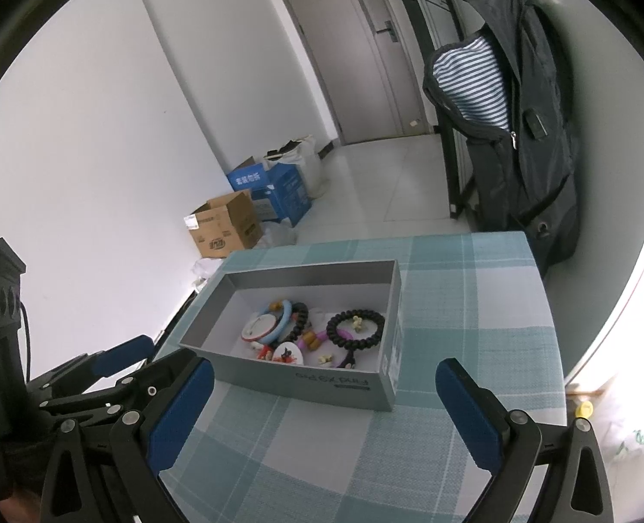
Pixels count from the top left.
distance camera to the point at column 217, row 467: 16 cm
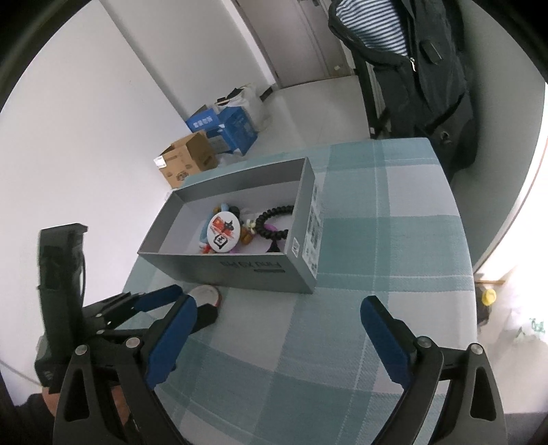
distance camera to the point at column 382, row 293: 14 cm
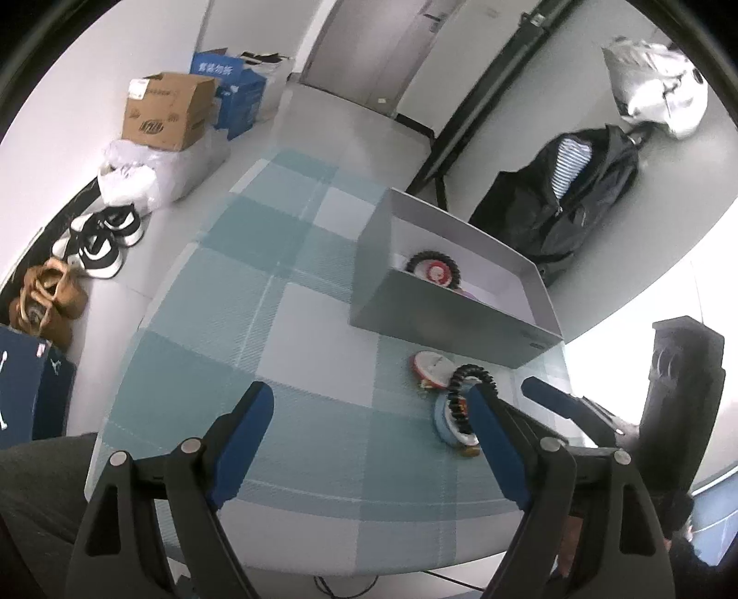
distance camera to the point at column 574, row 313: 44 cm
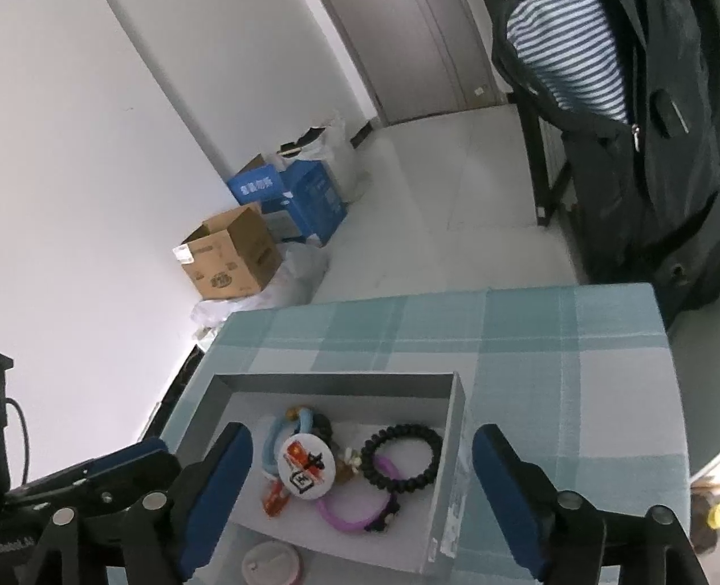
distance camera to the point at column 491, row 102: 191 cm
